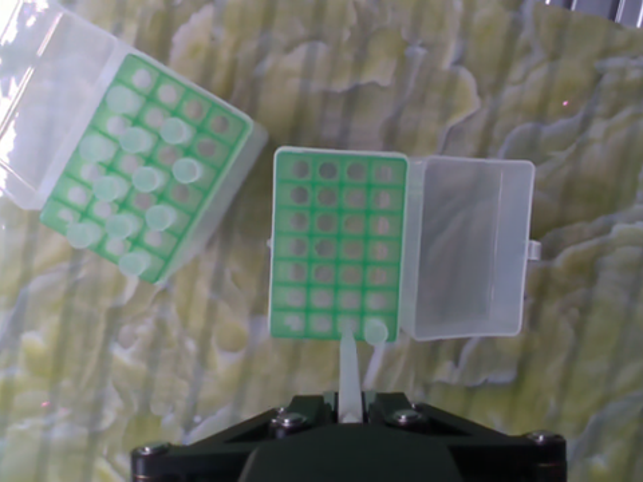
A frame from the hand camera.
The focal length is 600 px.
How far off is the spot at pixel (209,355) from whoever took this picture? 54.3 centimeters
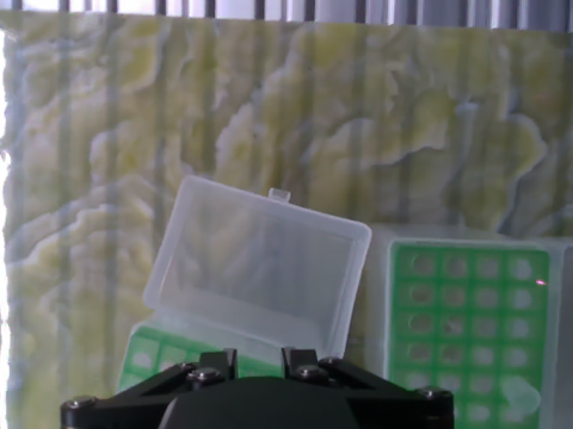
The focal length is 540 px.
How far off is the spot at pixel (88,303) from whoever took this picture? 45.1 centimeters
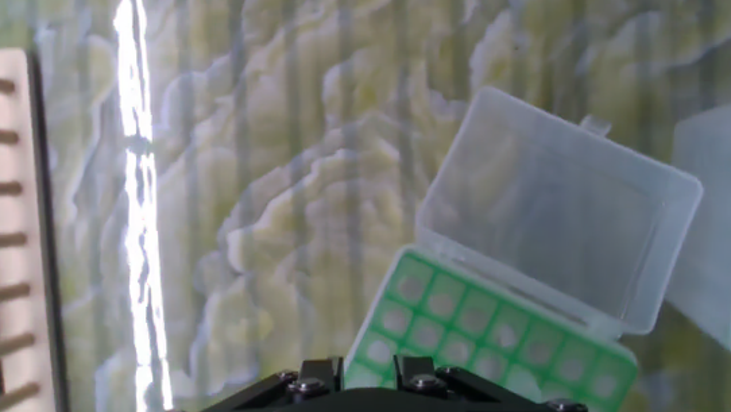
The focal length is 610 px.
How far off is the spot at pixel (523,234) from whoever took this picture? 41.6 centimeters
